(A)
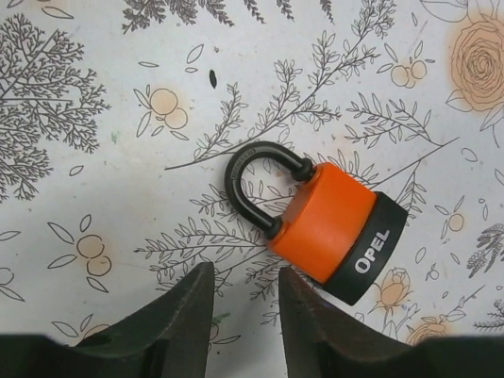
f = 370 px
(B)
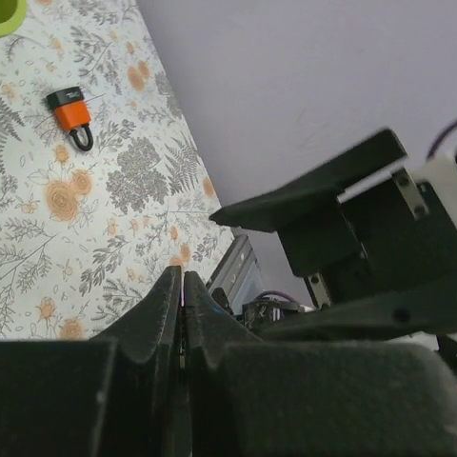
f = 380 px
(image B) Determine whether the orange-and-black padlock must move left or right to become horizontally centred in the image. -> Right.
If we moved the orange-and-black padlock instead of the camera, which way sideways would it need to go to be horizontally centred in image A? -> Left.
